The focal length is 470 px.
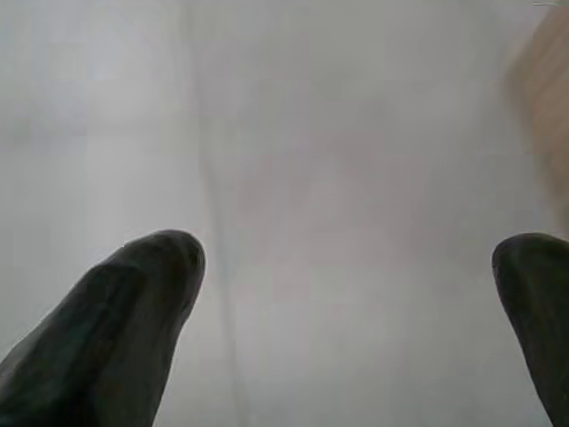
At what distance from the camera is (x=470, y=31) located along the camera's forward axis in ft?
2.823

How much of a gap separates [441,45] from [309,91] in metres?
0.270

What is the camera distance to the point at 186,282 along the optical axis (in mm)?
95

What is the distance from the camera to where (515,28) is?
864 millimetres

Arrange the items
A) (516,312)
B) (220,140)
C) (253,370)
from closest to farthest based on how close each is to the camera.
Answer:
1. (516,312)
2. (253,370)
3. (220,140)

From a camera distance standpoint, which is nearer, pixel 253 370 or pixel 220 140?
pixel 253 370

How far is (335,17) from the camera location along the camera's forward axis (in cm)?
86.8

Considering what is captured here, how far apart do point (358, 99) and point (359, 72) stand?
54mm

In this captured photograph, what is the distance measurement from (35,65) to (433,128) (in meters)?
0.728

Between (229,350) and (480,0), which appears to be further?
(480,0)

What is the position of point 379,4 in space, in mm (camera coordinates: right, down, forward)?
(182, -402, 876)

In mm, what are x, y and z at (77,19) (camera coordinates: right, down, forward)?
(-385, -362, 879)

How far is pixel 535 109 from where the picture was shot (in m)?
0.789

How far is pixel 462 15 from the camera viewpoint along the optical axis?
86.9 centimetres

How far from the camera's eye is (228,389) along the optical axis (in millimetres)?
659

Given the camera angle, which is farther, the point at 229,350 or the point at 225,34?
the point at 225,34

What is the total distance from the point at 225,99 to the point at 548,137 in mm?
565

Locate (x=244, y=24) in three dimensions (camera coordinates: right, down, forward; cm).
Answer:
(-7.4, -35.1, 86.5)

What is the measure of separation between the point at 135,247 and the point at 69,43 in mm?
917

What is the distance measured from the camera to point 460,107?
0.827m

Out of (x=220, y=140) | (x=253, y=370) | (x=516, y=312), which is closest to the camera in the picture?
(x=516, y=312)

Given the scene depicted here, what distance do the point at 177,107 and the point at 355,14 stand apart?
37.8 centimetres

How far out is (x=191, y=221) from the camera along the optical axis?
0.741m
